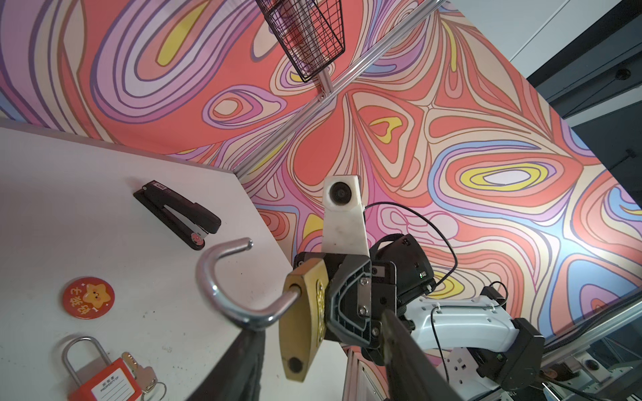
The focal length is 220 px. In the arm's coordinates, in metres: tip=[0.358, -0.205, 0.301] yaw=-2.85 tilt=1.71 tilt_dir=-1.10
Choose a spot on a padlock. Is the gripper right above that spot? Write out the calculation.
Padlock: pixel (305, 312)
Going straight down, the gripper lands: below the picture
Offset right in the picture: about 0.000 m
Offset up in the picture: about 0.016 m
Picture right, in the arm's axes = (cos(yaw), sin(yaw)) = (cos(-2.85), sin(-2.85)) = (-0.958, -0.287)
Picture up, in the arm's axes = (-sin(yaw), cos(yaw)) = (0.287, -0.958)
Move = offset right * picture right + offset up * picture up = 0.000 * (-0.958, -0.287) + 0.016 * (0.287, -0.958) = (0.005, -0.015) m
Target = tip + move = (0.358, -0.205) + (0.005, -0.015) = (0.363, -0.220) m
Length of the move = sqrt(0.005^2 + (-0.015)^2) = 0.016 m
Lined up (within 0.02 m)? 0.016 < 0.02, so yes
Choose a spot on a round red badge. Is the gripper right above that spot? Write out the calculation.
Round red badge: pixel (89, 296)
Going straight down, the gripper lands: below the picture
Offset right in the picture: about -0.093 m
Offset up in the picture: about 0.162 m
Picture right, in the arm's axes = (cos(yaw), sin(yaw)) = (cos(-2.85), sin(-2.85)) = (-0.958, -0.287)
Picture up, in the arm's axes = (-sin(yaw), cos(yaw)) = (0.287, -0.958)
Move = offset right * picture right + offset up * picture up = -0.093 * (-0.958, -0.287) + 0.162 * (0.287, -0.958) = (0.136, -0.129) m
Target = tip + move = (0.358, -0.205) + (0.136, -0.129) = (0.494, -0.334) m
Length of the move = sqrt(0.136^2 + (-0.129)^2) = 0.187 m
Lined up (within 0.02 m)? 0.187 >= 0.02, so no
